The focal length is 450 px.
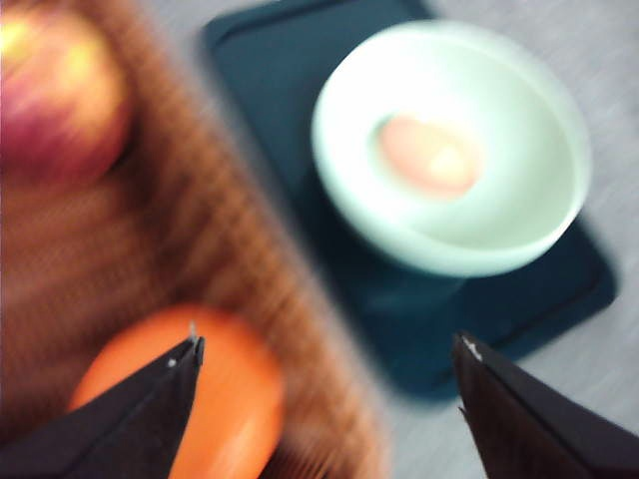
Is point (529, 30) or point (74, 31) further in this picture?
point (529, 30)

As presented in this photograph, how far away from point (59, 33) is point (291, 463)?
205mm

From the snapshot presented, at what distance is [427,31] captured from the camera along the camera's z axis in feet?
0.861

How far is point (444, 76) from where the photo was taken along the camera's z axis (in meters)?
0.281

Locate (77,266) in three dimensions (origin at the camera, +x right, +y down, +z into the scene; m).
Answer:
(-0.125, 0.014, 0.224)

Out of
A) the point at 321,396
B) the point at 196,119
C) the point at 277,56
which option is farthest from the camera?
the point at 277,56

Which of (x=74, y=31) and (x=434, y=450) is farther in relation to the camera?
(x=434, y=450)

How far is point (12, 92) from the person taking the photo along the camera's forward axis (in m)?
0.174

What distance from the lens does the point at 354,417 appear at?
0.565 feet

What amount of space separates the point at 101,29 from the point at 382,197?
0.168m

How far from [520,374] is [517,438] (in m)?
0.015

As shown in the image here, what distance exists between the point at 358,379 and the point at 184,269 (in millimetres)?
107

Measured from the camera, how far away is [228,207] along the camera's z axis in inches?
7.60

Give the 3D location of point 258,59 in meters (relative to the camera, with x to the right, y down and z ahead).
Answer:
(-0.048, -0.115, 0.292)

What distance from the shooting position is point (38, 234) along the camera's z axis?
8.88 inches

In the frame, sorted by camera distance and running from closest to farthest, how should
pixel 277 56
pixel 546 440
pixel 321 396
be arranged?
1. pixel 546 440
2. pixel 321 396
3. pixel 277 56

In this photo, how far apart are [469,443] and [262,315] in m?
0.134

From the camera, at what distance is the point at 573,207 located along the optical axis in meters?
0.235

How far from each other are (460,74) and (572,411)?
0.239 meters

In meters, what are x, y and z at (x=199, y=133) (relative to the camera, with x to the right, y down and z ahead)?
(-0.059, -0.047, 0.202)

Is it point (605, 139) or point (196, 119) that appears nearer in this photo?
point (196, 119)

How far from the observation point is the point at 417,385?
24.3 cm

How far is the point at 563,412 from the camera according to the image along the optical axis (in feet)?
0.282
